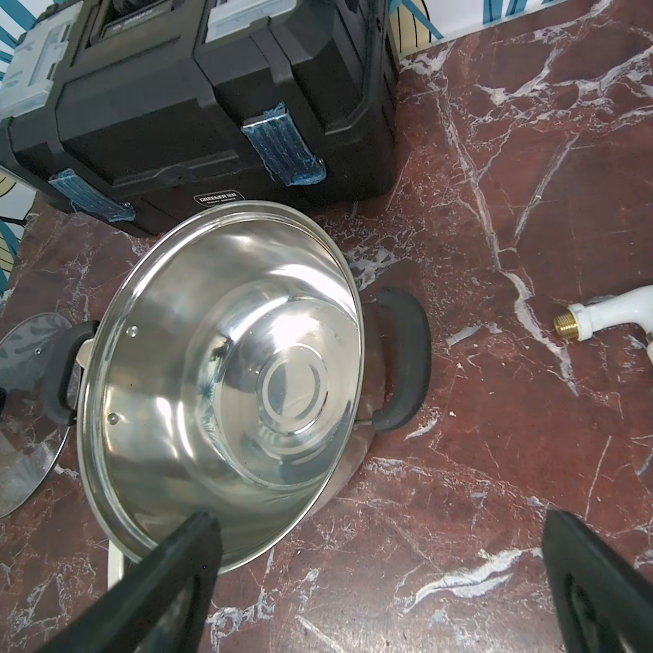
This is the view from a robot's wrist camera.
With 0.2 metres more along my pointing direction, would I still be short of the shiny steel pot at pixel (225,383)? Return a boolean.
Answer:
true
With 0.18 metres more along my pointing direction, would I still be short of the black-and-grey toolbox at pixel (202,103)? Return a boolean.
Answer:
true
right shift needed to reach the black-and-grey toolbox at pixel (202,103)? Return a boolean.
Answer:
false
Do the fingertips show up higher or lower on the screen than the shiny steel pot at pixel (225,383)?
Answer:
lower
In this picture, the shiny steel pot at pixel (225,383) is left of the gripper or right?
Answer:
left
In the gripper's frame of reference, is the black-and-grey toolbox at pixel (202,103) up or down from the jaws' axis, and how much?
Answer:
0.102 metres up
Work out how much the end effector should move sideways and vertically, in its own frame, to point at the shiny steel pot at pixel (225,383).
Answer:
0.172 metres left / 0.152 metres down
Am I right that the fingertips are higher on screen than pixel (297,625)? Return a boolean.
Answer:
true
